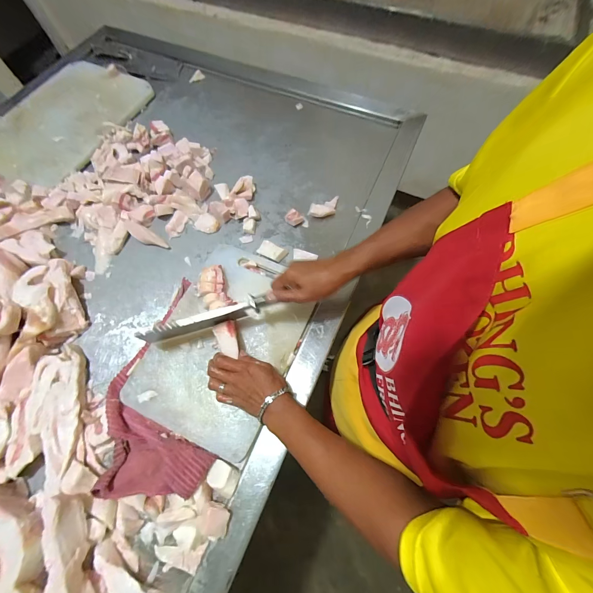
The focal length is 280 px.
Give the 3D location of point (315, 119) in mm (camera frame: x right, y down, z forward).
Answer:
(50, -470, 743)

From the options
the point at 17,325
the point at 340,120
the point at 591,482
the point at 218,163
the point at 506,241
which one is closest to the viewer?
the point at 591,482

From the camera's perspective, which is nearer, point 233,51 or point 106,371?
point 106,371

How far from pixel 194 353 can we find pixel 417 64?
1.219 m

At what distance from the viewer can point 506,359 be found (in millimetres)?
171

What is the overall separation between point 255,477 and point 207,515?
7.6cm

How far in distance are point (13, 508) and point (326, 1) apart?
60.41 inches

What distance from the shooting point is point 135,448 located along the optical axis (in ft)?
1.430

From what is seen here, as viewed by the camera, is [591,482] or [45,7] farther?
[45,7]

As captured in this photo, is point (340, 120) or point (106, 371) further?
point (340, 120)

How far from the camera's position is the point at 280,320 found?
0.519 m

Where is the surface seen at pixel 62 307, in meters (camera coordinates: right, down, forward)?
(-0.420, 0.020, 0.502)

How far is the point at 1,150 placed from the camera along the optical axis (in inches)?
25.43

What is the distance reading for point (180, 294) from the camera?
1.784 feet

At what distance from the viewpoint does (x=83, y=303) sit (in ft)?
1.773

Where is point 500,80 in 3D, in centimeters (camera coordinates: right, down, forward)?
(71.4, -75.5, 97.7)

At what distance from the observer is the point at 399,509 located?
278 mm

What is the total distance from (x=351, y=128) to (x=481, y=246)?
26.51 inches

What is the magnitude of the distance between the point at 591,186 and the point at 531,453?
150 millimetres

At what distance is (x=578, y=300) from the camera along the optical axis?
146mm

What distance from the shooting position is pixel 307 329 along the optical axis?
20.22 inches

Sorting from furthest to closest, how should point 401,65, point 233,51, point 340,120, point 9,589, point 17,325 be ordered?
1. point 233,51
2. point 401,65
3. point 340,120
4. point 17,325
5. point 9,589

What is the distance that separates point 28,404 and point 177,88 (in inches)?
31.50
